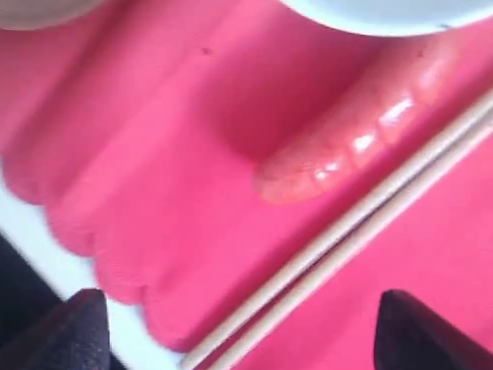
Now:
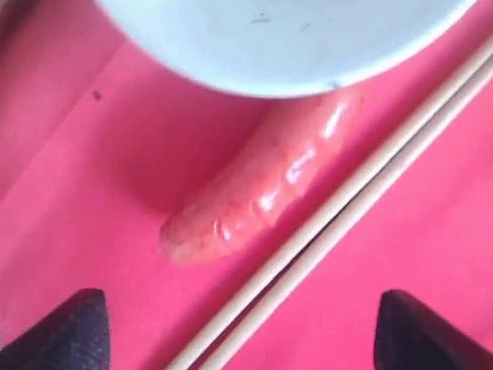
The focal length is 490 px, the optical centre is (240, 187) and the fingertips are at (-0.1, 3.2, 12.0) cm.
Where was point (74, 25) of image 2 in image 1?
out of view
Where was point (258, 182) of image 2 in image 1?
[353, 126]
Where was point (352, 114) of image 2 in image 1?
[449, 68]
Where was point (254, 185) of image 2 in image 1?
[349, 129]
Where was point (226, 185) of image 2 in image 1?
[321, 128]
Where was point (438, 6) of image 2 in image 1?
out of view
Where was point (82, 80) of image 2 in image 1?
[197, 35]
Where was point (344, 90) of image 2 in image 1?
[449, 38]
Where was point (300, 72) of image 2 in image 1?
[406, 18]
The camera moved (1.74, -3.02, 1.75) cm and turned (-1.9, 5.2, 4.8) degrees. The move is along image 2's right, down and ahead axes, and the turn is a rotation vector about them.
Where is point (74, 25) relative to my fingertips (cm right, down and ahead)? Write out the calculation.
In image 1: out of view, so can't triangulate
Depth by eye ≈ 19.2 cm
Right of the camera = (x - centre x) · depth / focal length = (74 - 240) · 19.2 / 490 = -6.5 cm
Down from the camera = (y - centre y) · depth / focal length = (25 - 187) · 19.2 / 490 = -6.3 cm
Offset = (right, down, depth) - fingertips = (-6.5, -6.3, 19.2) - (-0.1, 3.2, 12.0) = (-6.4, -9.5, 7.2) cm
Would closing now pinch that exact spot? no
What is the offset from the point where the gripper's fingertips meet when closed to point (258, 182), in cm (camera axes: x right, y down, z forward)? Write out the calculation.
In image 1: (353, 126)
Lens distortion: small
With the camera's turn undone = (353, 126) rotated by (1.9, -5.2, -4.8) degrees = (301, 103)
Disparity in y = 103 - 182 = -79 px
Pixels from centre = 103 - 187 = -84 px
Depth = (focal length · move down - pixels from centre · move ahead) / disparity = (490 · (-3.02) - (-84) · 1.75) / (-79) = (-1479.8 - (-147)) / (-79) = -1332.8 / (-79) = 16.9 cm
Right of the camera = (x - centre x) · depth / focal length = (258 - 240) · 16.9 / 490 = 0.6 cm
Down from the camera = (y - centre y) · depth / focal length = (182 - 187) · 16.9 / 490 = -0.2 cm
Offset = (right, down, depth) - fingertips = (0.6, -0.2, 16.9) - (-0.1, 3.2, 12.0) = (0.7, -3.4, 4.9) cm
Would closing now pinch that exact spot? no
